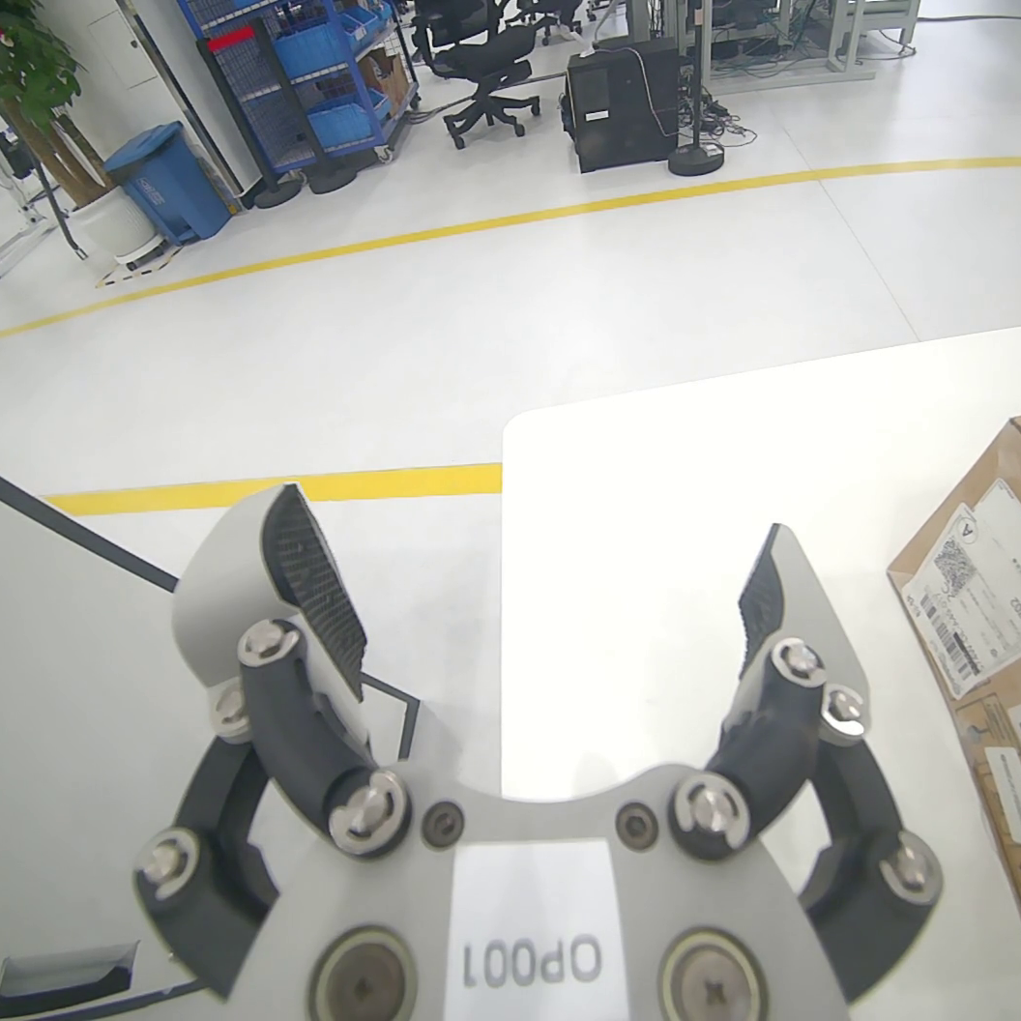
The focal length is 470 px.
(1) Which of these is closer to the viewer: the blue wheeled bin or the black PC tower?
Solution: The black PC tower.
